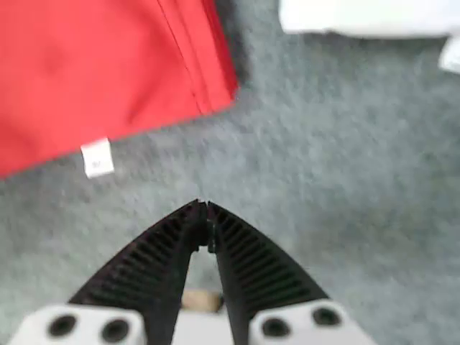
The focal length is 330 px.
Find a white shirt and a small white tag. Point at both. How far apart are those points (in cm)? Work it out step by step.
White shirt: at (366, 16), depth: about 12.5 cm
Small white tag: at (97, 157), depth: about 19.2 cm
Difference in the image plane: about 13.9 cm
Depth difference = 19.2 - 12.5 = 6.7 cm
Total distance = sqrt(difference in the image plane^2 + depth difference^2) = sqrt(13.9^2 + 6.7^2) = 15.4 cm
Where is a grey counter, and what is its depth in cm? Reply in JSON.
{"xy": [345, 165], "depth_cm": 18.3}
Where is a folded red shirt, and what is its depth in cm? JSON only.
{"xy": [94, 65], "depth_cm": 16.8}
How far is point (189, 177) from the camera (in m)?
0.19
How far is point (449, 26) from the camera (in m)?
0.13
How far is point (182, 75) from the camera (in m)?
0.17
